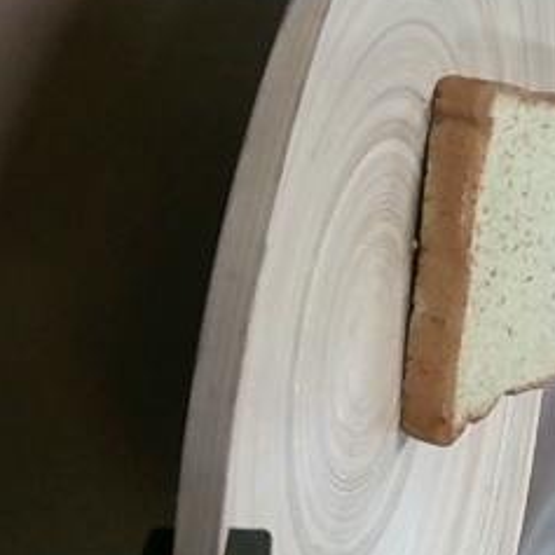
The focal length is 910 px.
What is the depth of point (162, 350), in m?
0.217
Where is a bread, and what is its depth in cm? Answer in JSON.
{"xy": [514, 254], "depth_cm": 29.1}
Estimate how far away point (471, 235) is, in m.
0.267
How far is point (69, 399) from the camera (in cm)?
18.6
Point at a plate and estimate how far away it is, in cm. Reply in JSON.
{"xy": [350, 254], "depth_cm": 23.7}
